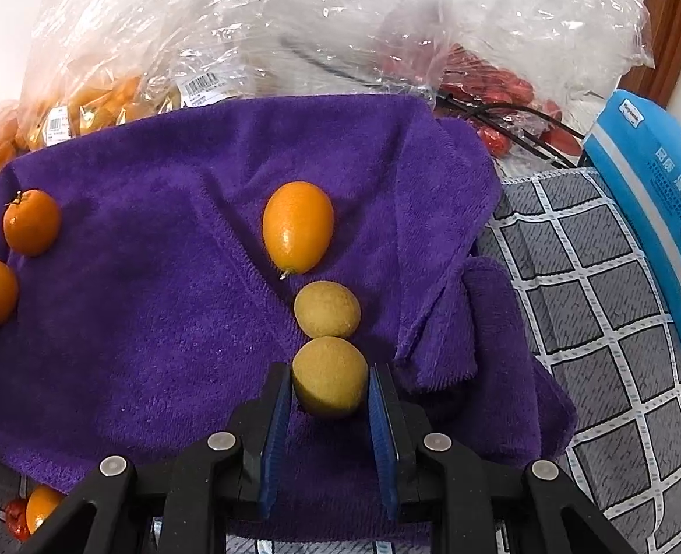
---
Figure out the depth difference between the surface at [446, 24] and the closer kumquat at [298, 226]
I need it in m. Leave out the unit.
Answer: 0.022
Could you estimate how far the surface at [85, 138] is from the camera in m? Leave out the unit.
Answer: 0.190
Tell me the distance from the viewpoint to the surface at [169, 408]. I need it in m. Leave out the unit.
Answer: 0.125
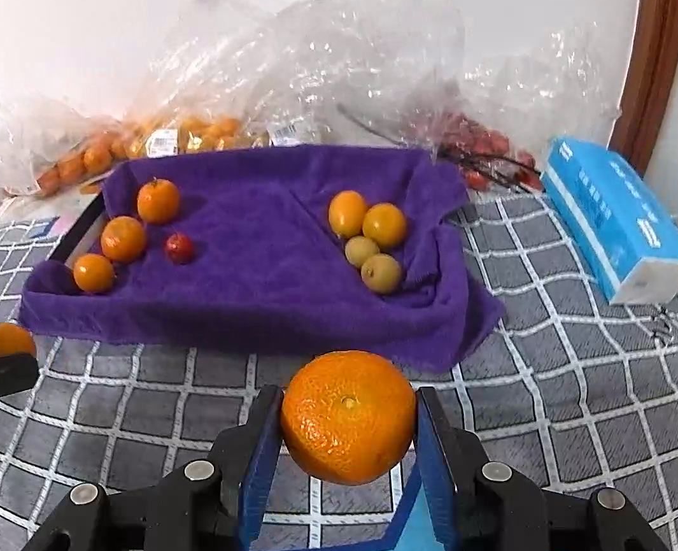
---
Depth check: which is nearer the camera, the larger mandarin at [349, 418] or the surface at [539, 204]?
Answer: larger mandarin at [349, 418]
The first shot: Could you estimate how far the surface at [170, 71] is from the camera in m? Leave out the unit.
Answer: 0.202
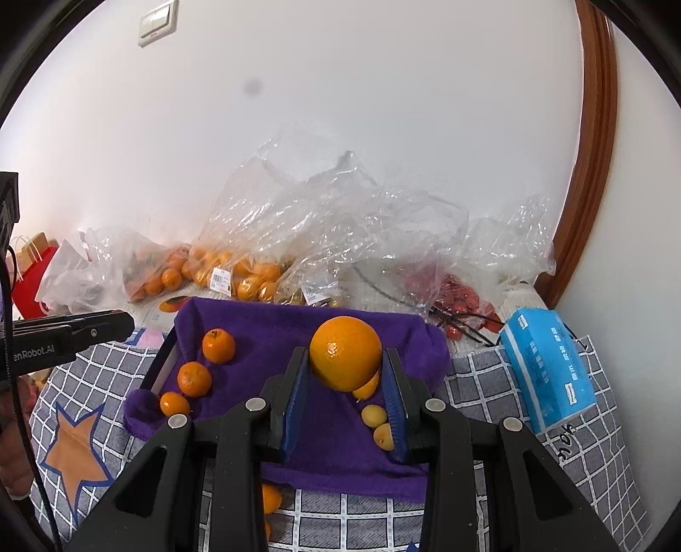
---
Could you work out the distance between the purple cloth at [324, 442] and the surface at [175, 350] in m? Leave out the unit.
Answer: 0.221
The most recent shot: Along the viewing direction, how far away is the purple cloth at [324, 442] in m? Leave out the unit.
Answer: 0.227
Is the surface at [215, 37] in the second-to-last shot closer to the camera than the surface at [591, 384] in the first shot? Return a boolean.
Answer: False
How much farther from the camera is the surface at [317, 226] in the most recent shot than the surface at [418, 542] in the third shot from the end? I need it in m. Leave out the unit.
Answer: 0.255
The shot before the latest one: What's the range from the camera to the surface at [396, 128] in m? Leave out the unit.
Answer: 0.375
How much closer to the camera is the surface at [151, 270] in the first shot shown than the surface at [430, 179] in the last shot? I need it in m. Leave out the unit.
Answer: 0.218
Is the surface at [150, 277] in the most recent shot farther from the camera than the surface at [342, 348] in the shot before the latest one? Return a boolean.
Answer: True
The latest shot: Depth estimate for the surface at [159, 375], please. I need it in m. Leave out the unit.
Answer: 0.251
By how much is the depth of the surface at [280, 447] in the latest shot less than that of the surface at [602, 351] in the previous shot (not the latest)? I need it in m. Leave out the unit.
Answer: 0.153
